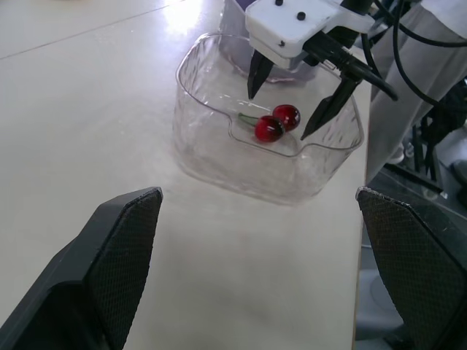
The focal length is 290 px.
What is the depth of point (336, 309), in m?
0.202
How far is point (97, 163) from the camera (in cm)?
22.8
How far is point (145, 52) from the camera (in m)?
0.369
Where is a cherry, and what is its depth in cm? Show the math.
Position in the image: (287, 113)
Edges: (279, 105), (296, 125)
Apparent span = √((296 − 279)² + (125 − 105)²) = 26 px
Physical span ≈ 2.9 cm
Distance from the camera = focal length × physical span / apparent span = 290 × 2.9 / 26 = 32.3 cm
